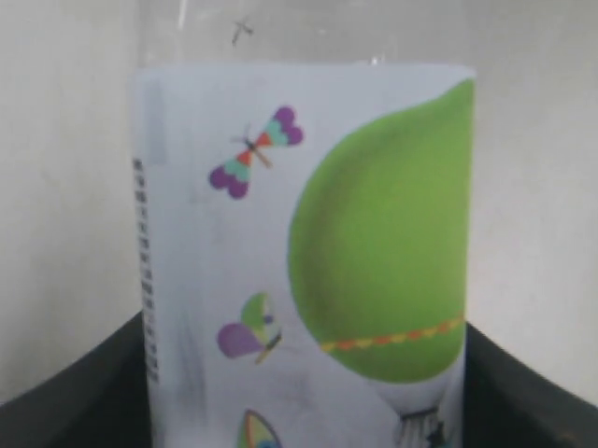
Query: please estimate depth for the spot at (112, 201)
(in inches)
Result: 6.6 inches
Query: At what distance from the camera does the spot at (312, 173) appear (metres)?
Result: 0.065 metres
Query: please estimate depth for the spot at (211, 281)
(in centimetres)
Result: 6.7 centimetres
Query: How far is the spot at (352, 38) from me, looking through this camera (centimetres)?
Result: 15.8 centimetres
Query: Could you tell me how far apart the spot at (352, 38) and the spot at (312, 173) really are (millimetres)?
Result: 108 millimetres
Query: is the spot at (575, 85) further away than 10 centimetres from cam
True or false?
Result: true
